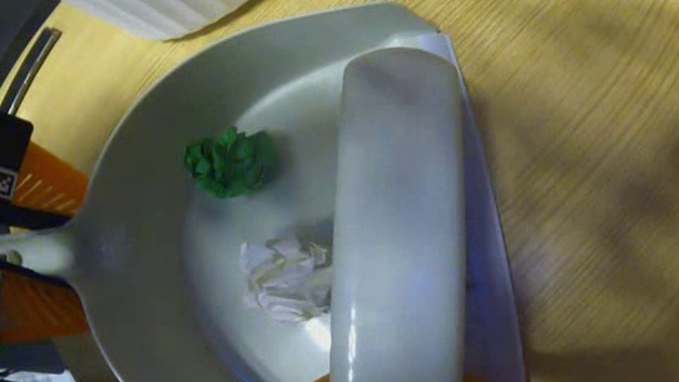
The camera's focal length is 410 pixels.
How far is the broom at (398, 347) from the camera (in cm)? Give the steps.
Actual size ≈ 3.4 cm
Edges: (331, 346), (464, 348)
Size in pixels = √((464 − 331)² + (348 − 346)²) = 133 px
Distance = focal length × actual size ÷ size in pixels = 410 × 3.4 ÷ 133 = 10.5 cm
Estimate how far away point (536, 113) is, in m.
0.175
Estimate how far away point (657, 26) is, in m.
0.154
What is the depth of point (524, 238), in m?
0.171
